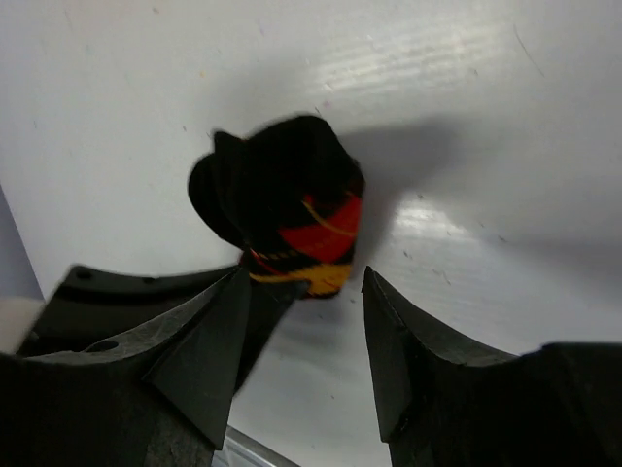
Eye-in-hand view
depth of the point at (516, 228)
Use inches. Reply in plain English.
I'd say 6.3 inches.
How far from the point at (164, 214) is the point at (410, 51), in inches? Reply in plain English.
Roughly 9.7 inches.
Estimate how far from the lens the point at (596, 38) is. Use inches. Reply in plain English.
About 5.0 inches.
